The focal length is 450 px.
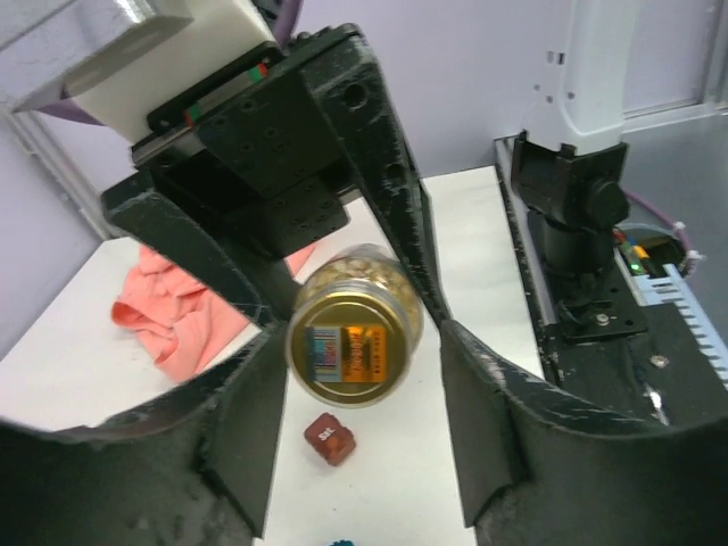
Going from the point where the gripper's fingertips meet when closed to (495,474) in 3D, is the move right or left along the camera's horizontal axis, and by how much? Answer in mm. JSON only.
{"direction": "right", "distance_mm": 27}

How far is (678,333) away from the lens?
363 millimetres

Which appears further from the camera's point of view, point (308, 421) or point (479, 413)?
point (308, 421)

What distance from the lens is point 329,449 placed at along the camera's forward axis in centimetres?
35.5

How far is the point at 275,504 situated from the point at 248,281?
10.37 inches

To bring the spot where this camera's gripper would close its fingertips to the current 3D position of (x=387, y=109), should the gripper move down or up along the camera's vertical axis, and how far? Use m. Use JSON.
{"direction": "up", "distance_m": 0.070}

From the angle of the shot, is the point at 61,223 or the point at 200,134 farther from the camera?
the point at 61,223

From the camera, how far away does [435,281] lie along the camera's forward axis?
0.572 ft

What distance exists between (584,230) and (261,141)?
32.3cm

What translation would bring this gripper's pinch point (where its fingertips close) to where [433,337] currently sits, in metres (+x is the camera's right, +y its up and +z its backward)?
(0.064, -0.045, -0.289)

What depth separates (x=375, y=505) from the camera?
13.07 inches

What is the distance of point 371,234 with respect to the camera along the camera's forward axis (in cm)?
59.3

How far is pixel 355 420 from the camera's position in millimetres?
392

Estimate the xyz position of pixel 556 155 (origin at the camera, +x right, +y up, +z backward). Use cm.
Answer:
(14.5, 9.1, -34.4)

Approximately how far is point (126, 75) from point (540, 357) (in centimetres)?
37.0

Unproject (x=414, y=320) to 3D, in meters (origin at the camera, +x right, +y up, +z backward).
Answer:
(0.015, -0.017, -0.156)

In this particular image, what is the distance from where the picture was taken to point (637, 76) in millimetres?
606

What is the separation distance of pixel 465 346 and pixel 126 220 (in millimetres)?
111

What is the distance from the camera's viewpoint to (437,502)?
1.059 ft

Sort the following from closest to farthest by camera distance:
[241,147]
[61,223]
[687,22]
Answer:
[241,147]
[687,22]
[61,223]

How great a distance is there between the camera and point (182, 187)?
0.164 m

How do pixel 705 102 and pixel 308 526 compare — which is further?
pixel 705 102

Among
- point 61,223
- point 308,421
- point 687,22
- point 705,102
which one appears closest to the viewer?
point 308,421

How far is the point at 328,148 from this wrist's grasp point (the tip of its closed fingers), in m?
0.069

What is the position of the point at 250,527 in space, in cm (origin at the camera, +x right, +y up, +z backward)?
(-2.7, -5.7, -9.8)

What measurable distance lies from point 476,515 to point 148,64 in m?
0.149

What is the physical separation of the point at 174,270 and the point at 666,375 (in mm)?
564
